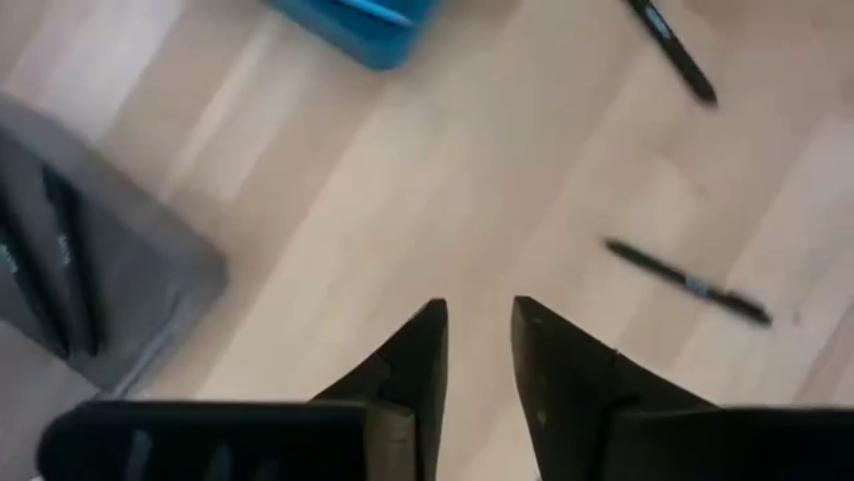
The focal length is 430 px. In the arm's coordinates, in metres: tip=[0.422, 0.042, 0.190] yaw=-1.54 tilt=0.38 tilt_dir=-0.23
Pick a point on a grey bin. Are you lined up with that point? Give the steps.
Grey bin: at (92, 289)
Where the gripper would land: (418, 277)
Offset right in the image ≈ -0.218 m
Offset up in the image ≈ -0.006 m
Image right, in the arm's axes = (cos(yaw), sin(yaw)) = (cos(-1.54), sin(-1.54)) = (0.031, -1.000)
Image up, in the arm's axes = (-sin(yaw), cos(yaw)) = (1.000, 0.031)
Move = offset right * image right + offset up * image up = -0.218 * (0.031, -1.000) + (-0.006) * (1.000, 0.031) = (-0.013, 0.218) m
Target = tip + move = (0.422, 0.042) + (-0.013, 0.218) = (0.409, 0.260) m
Length of the move = sqrt((-0.013)^2 + 0.218^2) = 0.218 m
Lined up (within 0.02 m)? 0.218 >= 0.02, so no
